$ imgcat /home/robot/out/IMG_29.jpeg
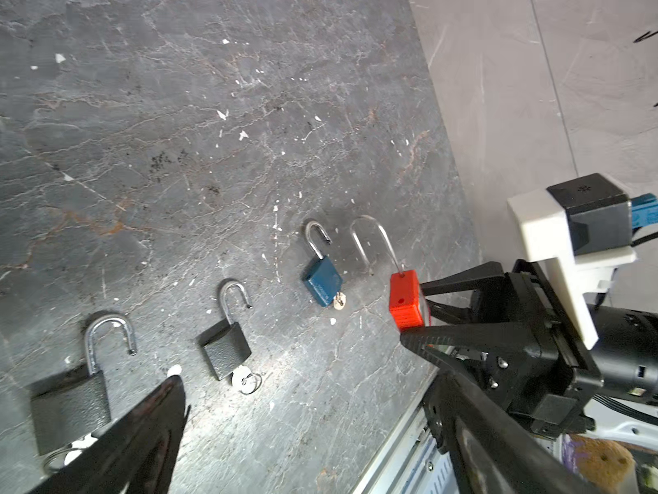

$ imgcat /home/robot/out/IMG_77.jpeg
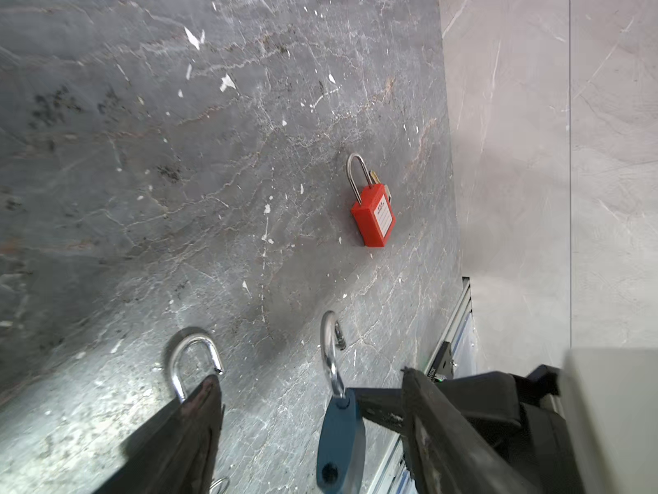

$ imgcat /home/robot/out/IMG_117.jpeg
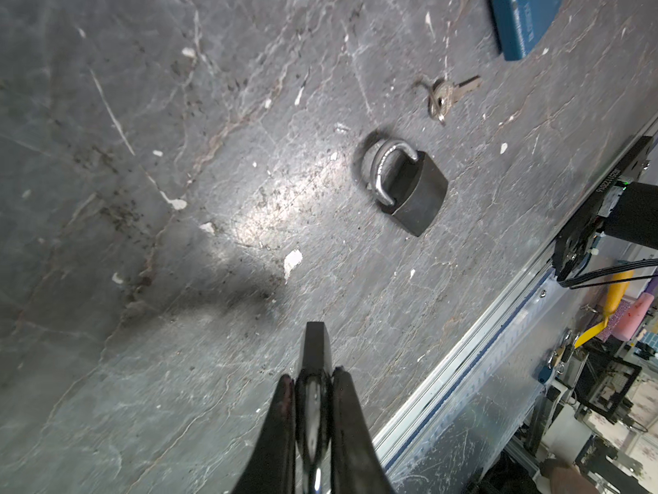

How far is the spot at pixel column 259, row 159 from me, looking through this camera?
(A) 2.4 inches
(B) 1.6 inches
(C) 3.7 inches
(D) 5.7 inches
C
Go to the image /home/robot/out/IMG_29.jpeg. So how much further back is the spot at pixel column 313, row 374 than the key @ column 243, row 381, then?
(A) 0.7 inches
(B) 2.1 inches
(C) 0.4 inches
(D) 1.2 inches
B
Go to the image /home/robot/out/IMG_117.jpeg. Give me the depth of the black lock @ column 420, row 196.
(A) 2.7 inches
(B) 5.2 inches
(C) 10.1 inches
B
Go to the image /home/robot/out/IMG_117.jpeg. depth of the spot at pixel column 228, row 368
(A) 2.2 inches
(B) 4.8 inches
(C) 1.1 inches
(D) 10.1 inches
B
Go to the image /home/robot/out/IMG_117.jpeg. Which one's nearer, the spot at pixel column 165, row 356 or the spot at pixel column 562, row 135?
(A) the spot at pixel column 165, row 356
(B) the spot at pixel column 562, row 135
A
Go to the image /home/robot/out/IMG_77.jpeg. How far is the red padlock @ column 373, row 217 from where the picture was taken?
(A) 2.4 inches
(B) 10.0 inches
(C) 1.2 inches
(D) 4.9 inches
B
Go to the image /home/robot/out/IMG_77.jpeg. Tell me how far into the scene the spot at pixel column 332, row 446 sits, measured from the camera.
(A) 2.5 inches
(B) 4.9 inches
B
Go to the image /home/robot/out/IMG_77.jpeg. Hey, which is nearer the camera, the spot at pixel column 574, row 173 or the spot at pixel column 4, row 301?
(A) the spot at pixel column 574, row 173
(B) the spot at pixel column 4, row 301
B
